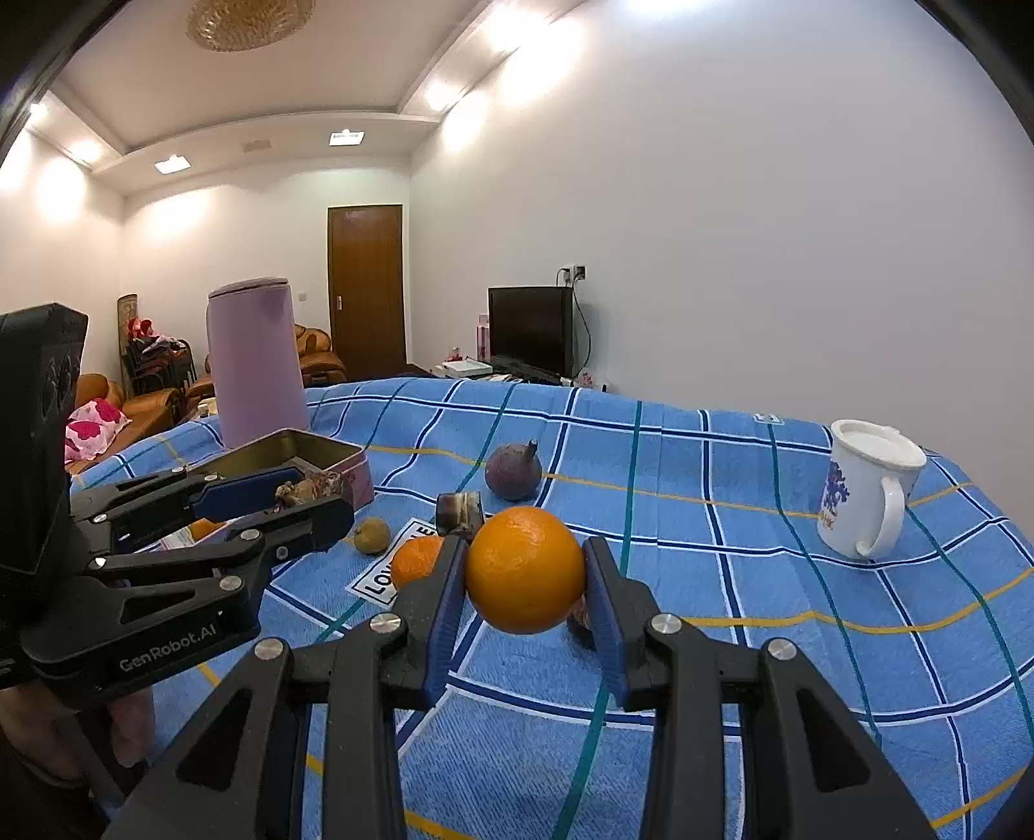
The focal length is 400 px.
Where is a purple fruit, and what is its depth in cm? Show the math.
Location: (514, 472)
Endpoints: (484, 478), (542, 469)
Span in pixels = √((542 - 484)² + (478 - 469)²) = 59 px
True span ≈ 5.1 cm
Distance from the camera = focal length · true span / span in pixels = 400 · 5.1 / 59 = 34.6 cm
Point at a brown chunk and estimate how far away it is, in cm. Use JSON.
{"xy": [459, 508], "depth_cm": 28.3}
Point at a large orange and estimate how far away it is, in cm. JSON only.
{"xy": [525, 579], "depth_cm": 10.1}
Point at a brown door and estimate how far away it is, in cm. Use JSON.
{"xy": [366, 291], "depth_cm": 399.7}
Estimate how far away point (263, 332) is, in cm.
40.2
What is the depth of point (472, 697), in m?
0.164
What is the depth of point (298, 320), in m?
3.702
